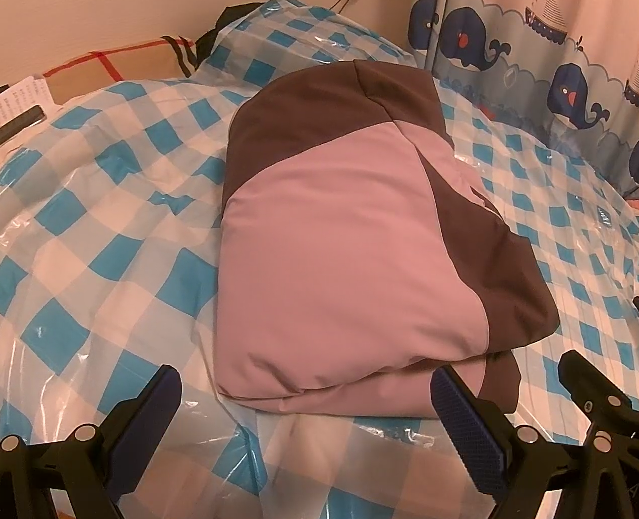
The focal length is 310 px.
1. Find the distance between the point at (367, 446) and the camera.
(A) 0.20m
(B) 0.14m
(A)
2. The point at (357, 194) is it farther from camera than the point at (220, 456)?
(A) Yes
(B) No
(A)
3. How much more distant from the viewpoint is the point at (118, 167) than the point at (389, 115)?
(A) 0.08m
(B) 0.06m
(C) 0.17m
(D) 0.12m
(A)
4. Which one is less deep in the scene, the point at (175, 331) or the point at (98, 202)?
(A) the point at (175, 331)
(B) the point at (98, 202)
(A)
